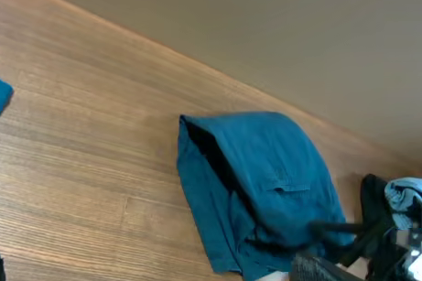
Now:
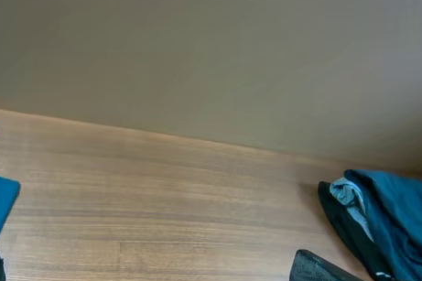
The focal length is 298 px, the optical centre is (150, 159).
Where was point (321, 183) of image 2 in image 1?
[370, 176]
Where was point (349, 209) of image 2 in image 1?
[395, 215]
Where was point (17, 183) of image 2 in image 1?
[9, 87]
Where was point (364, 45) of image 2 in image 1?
out of view
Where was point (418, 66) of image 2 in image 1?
out of view
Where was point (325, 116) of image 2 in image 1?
[415, 99]
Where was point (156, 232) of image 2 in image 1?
[174, 194]
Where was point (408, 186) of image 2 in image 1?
out of view
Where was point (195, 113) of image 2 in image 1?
[258, 51]
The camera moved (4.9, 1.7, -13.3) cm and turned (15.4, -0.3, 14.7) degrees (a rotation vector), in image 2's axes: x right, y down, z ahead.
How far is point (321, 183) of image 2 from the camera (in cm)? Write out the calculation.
In image 1: (370, 176)
Lens distortion: small
Without the rotation = (370, 176) rotated by (-15.4, 0.3, -14.7) degrees = (386, 199)
Disparity in x = 386 - 321 = 65 px
Pixels from centre = 386 - 150 = 236 px
Depth = (focal length * move right - pixels from centre * move ahead) / disparity = (298 * 4.9 - 236 * (-13.3)) / 65 = (1460.2 - (-3138.8)) / 65 = 4599 / 65 = 70.8 cm
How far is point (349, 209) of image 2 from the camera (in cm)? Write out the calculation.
In image 1: (395, 215)
Lens distortion: too large to triangulate
Estimated depth ~ 63.6 cm
